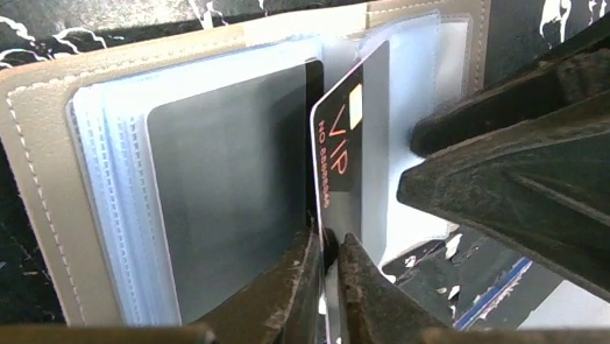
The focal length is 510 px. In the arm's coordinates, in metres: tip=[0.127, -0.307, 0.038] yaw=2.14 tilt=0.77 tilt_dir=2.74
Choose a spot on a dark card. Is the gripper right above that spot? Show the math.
Dark card: at (232, 162)
Where the gripper would land: (290, 213)
Gap right in the picture ~ -0.019 m
Gap up in the picture ~ 0.024 m
Picture right, in the arm's axes = (cos(yaw), sin(yaw)) = (cos(2.14), sin(2.14)) = (-0.539, 0.842)
Picture up, in the arm's axes = (-sin(yaw), cos(yaw)) = (-0.842, -0.539)
Move = gap right * picture right + gap up * picture up = -0.019 * (-0.539, 0.842) + 0.024 * (-0.842, -0.539) = (-0.010, -0.029) m
Goal = tip + move = (0.127, -0.307) + (-0.010, -0.029) = (0.117, -0.336) m
Distance to move = sqrt((-0.010)**2 + (-0.029)**2) = 0.031 m
Lined up (within 0.02 m)? 0.031 >= 0.02, so no
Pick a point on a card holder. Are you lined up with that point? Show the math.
Card holder: at (43, 128)
Where the gripper would land: (290, 213)
Gap right in the picture ~ -0.062 m
Gap up in the picture ~ 0.043 m
Picture right, in the arm's axes = (cos(yaw), sin(yaw)) = (cos(2.14), sin(2.14)) = (-0.539, 0.842)
Picture up, in the arm's axes = (-sin(yaw), cos(yaw)) = (-0.842, -0.539)
Move = gap right * picture right + gap up * picture up = -0.062 * (-0.539, 0.842) + 0.043 * (-0.842, -0.539) = (-0.003, -0.075) m
Goal = tip + move = (0.127, -0.307) + (-0.003, -0.075) = (0.124, -0.382) m
Distance to move = sqrt((-0.003)**2 + (-0.075)**2) = 0.075 m
Lined up (within 0.02 m)? 0.075 >= 0.02, so no
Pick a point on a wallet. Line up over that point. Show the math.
Wallet: at (156, 206)
Where the gripper would land: (290, 213)
Gap right in the picture ~ -0.041 m
Gap up in the picture ~ 0.017 m
Picture right, in the arm's axes = (cos(yaw), sin(yaw)) = (cos(2.14), sin(2.14)) = (-0.539, 0.842)
Picture up, in the arm's axes = (-sin(yaw), cos(yaw)) = (-0.842, -0.539)
Move = gap right * picture right + gap up * picture up = -0.041 * (-0.539, 0.842) + 0.017 * (-0.842, -0.539) = (0.008, -0.044) m
Goal = tip + move = (0.127, -0.307) + (0.008, -0.044) = (0.135, -0.351) m
Distance to move = sqrt(0.008**2 + (-0.044)**2) = 0.045 m
Already lined up (within 0.02 m)? 0.045 >= 0.02, so no
